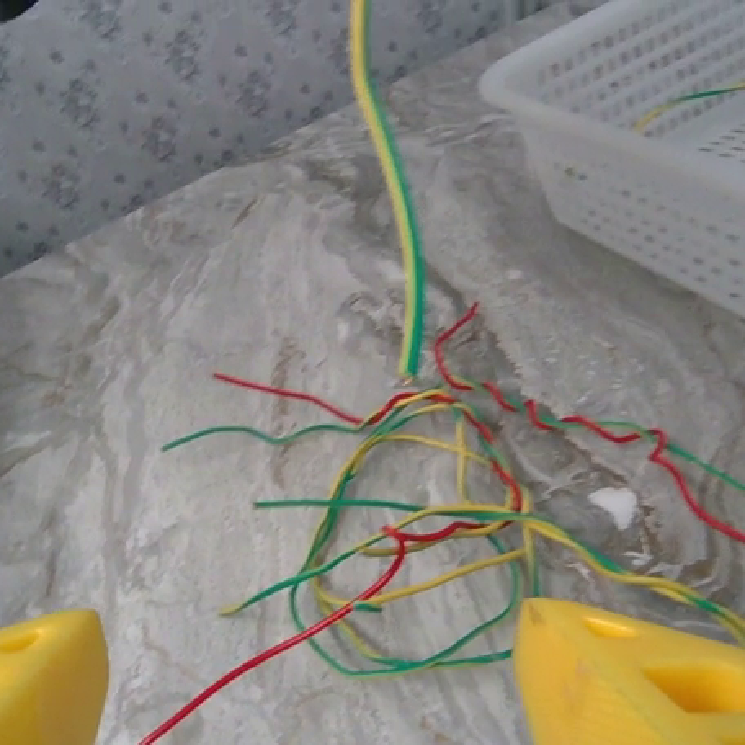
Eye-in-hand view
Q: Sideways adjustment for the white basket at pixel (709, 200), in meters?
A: It's 0.175 m to the right.
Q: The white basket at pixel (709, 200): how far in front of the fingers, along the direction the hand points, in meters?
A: Around 0.212 m forward.
